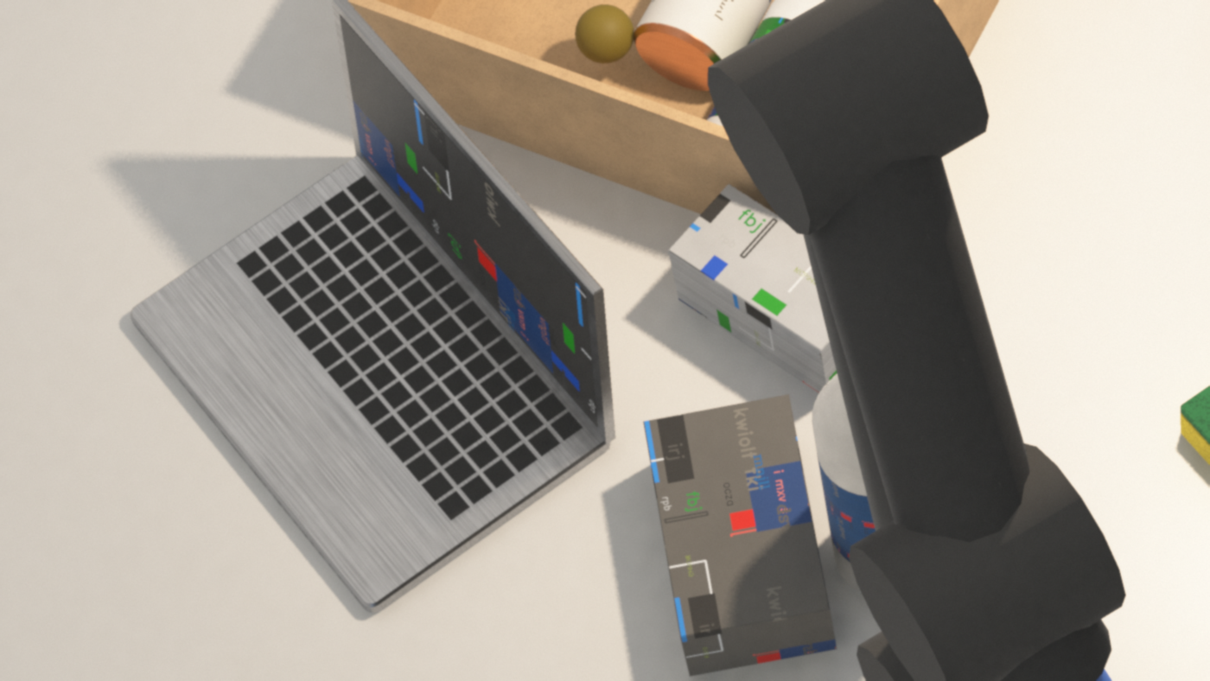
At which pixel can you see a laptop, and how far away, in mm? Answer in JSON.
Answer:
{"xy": [395, 341], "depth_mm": 3173}

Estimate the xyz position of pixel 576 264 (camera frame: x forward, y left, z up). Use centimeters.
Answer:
(297.4, 1.8, 5.0)

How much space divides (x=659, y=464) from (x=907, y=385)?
0.725 metres

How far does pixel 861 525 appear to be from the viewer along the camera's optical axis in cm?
295.6

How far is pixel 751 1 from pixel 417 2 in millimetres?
244

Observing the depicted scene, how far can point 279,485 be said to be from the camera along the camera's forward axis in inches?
123.20

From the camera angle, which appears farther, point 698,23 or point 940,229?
point 698,23

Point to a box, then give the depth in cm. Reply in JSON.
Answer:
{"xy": [754, 284], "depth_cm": 309.6}

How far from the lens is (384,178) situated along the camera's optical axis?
10.580ft

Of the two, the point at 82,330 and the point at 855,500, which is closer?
the point at 855,500

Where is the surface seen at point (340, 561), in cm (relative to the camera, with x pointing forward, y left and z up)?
(309.5, 17.8, -14.9)

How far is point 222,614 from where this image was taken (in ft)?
10.169

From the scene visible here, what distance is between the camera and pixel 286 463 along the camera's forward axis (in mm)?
3137

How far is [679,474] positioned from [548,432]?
0.123m

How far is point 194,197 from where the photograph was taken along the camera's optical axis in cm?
326.6

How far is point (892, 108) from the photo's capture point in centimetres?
229.4

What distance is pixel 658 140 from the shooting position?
10.316 feet

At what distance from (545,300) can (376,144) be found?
21.5cm

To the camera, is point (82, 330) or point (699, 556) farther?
point (82, 330)
